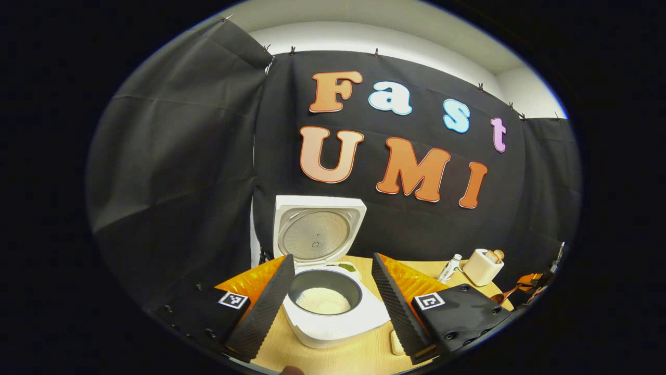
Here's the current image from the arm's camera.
1. What is the direct line distance between point x=448, y=246 and point x=434, y=287? In millimeters, please. Format: JSON
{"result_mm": 967}
2. Give an estimate of the distance between point x=361, y=169 and point x=262, y=120. In millimeters, please. Format: JSON
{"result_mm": 607}
3. What depth would a depth sensor at the camera report for point x=451, y=142? In millimeters, please. Format: JSON
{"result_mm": 669}
4. nearer the camera? point x=448, y=246 or point x=320, y=307
Format: JSON
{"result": "point x=320, y=307"}
5. What is the distance between the camera and point x=309, y=305? In millimeters, please. Format: JSON
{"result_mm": 374}
6. Quick one: point x=361, y=169 nearer the lens than point x=434, y=287? Format: JSON
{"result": false}
7. I want to know how far point x=262, y=120 is from the camera. In millimeters, please. Format: JSON
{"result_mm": 766}
8. What is the distance between point x=451, y=142 and point x=309, y=305, measured point to point? In millimeters, please. Format: JSON
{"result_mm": 993}
